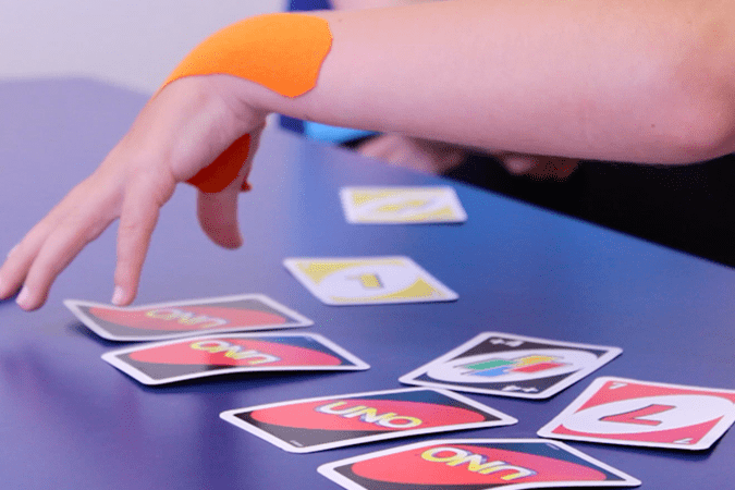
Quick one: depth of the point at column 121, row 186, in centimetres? 71.5
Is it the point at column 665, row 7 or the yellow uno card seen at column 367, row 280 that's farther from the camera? yellow uno card seen at column 367, row 280
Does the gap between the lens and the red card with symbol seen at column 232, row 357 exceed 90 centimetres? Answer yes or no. No
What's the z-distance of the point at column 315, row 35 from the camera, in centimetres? 70.0
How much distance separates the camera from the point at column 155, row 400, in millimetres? 631
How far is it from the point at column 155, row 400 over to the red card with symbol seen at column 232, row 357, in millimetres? 48
